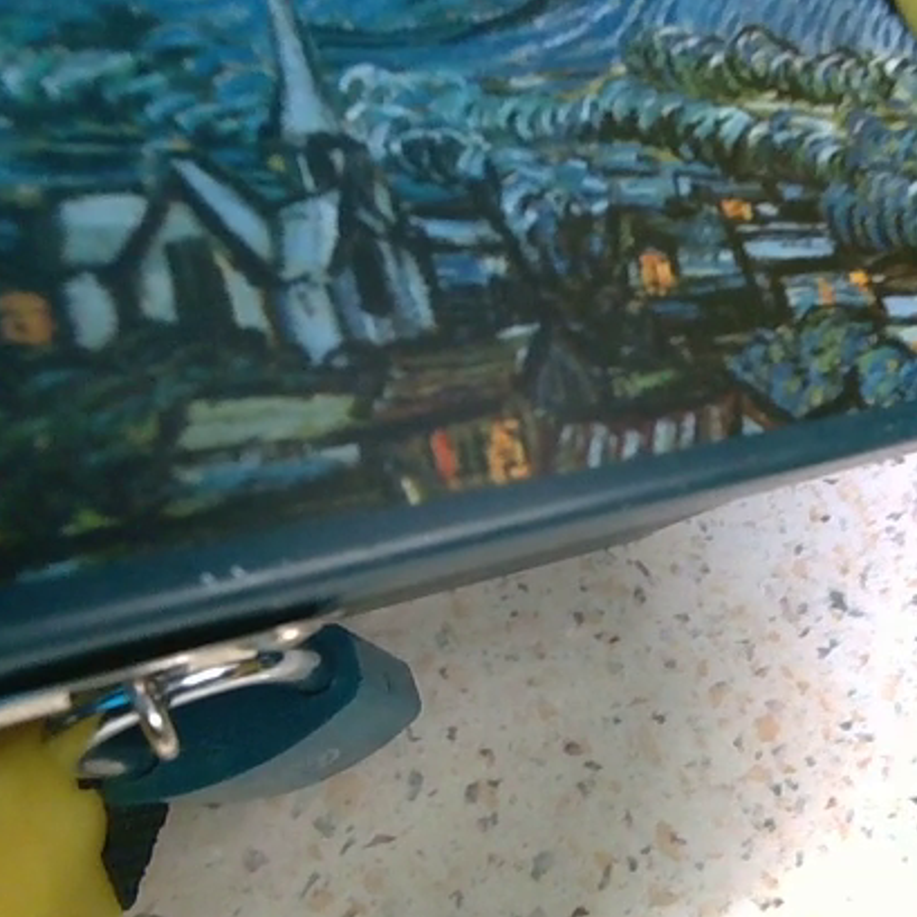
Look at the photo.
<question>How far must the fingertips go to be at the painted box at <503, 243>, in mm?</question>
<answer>60</answer>
